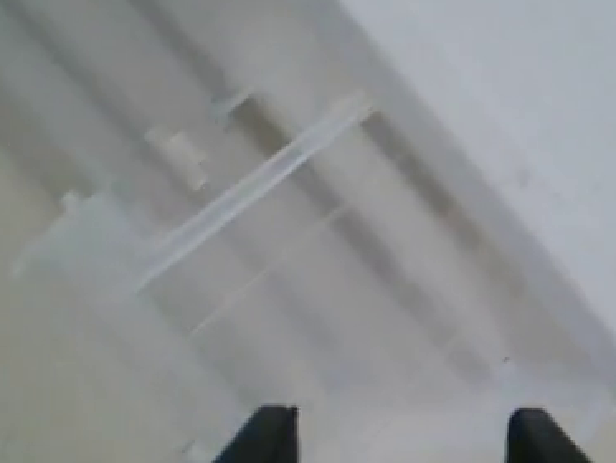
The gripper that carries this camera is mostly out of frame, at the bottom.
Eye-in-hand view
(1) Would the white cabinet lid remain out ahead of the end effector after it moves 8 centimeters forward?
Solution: yes
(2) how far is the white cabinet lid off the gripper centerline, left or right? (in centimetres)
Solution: It comes to 6.5 centimeters to the right.
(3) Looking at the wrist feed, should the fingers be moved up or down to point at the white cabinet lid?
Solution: Go up to aim at the white cabinet lid.
